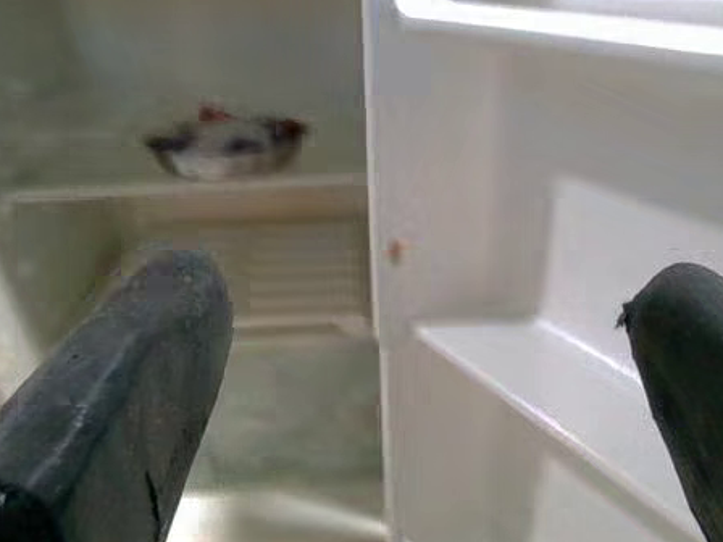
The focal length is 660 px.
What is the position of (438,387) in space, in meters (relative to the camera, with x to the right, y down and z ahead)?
(0.052, 0.080, 0.443)

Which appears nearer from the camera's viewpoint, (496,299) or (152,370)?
(152,370)

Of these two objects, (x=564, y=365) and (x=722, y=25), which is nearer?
(x=722, y=25)

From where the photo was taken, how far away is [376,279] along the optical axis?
41.2 cm

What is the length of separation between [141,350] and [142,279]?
0.061 feet

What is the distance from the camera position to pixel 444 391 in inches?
17.50

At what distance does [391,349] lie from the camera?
435 mm

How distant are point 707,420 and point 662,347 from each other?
14 millimetres

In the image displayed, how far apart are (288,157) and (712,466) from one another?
0.552 metres

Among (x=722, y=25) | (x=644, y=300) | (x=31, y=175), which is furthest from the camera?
(x=31, y=175)

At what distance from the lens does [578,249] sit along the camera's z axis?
363 mm

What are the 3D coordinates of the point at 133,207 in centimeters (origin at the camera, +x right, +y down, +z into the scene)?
(-30.3, -8.4, 87.0)

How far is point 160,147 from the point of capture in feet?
1.948

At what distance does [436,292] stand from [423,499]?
0.596 ft

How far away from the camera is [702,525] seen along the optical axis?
82 mm

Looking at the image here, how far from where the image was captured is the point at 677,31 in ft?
0.700

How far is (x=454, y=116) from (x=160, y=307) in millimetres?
309

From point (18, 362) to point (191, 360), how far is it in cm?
61.7

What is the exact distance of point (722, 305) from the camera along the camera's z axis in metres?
0.081

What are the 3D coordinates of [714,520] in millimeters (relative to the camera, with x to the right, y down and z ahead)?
(44, 31, 79)

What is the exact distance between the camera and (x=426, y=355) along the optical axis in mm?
432

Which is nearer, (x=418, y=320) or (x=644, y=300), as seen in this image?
(x=644, y=300)

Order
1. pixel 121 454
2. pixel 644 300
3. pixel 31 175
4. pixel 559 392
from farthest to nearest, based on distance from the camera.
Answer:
pixel 31 175 → pixel 559 392 → pixel 644 300 → pixel 121 454
